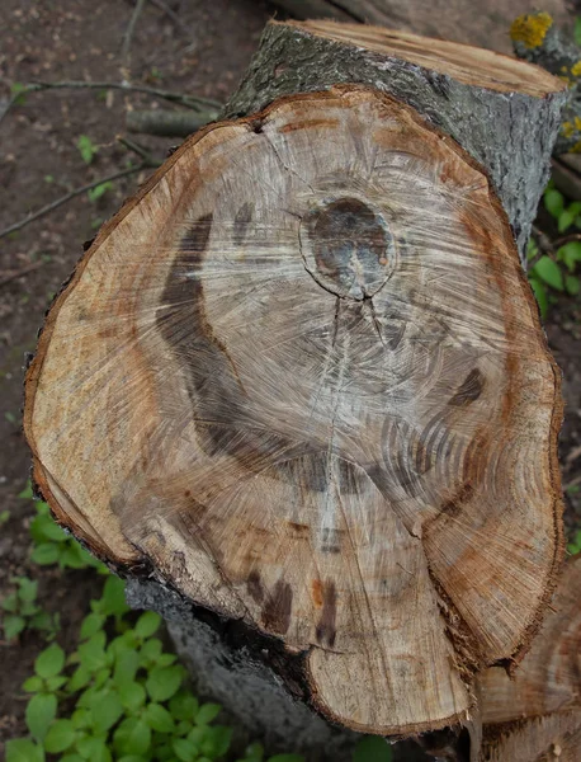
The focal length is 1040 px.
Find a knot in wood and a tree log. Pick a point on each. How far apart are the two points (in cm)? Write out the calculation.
Knot in wood: pixel (348, 247), depth: about 62.6 cm
Tree log: pixel (324, 380), depth: about 61.6 cm
Difference in the image plane: about 8.2 cm
Depth difference = 62.6 - 61.6 = 1.0 cm
Straight-line distance = sqrt(difference in the image plane^2 + depth difference^2) = sqrt(8.2^2 + 1.0^2) = 8.3 cm
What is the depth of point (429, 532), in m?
0.608
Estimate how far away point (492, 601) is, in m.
0.610
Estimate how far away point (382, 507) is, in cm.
60.6
